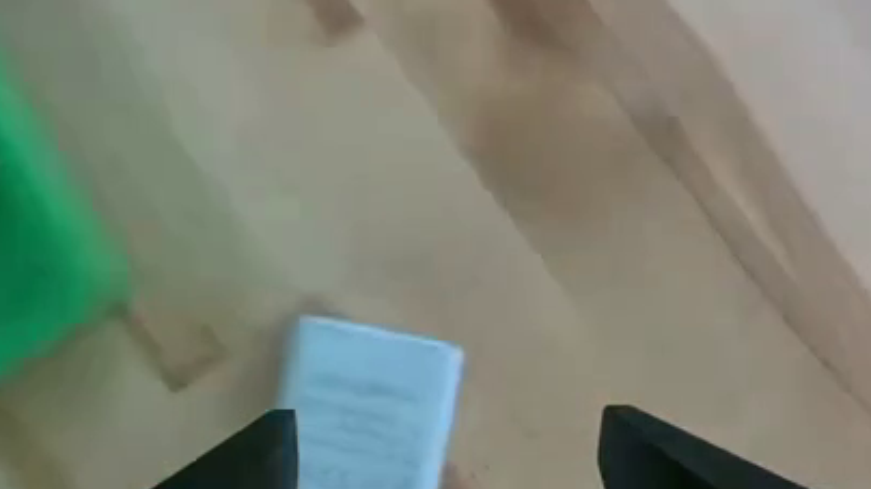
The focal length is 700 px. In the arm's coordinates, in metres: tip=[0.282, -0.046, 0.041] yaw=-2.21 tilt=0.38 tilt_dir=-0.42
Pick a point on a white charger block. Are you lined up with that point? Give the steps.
White charger block: pixel (369, 440)
Spot straight below the gripper: (464, 410)
Gap right in the picture ≈ -0.020 m
Gap up in the picture ≈ -0.004 m
Picture right, in the arm's axes = (cos(yaw), sin(yaw)) = (cos(-2.21), sin(-2.21)) = (-0.597, -0.803)
Picture up, in the arm's axes = (-sin(yaw), cos(yaw)) = (0.803, -0.597)
Move = gap right · picture right + gap up · picture up = -0.020 · (-0.597, -0.803) + (-0.004) · (0.803, -0.597) = (0.009, 0.018) m
New position = tip + move = (0.282, -0.046) + (0.009, 0.018) = (0.291, -0.028) m
Length of the move = √(0.009² + 0.018²) = 0.02012 m
Lined up (within 0.02 m)? 0.02012 ≥ 0.02, so no
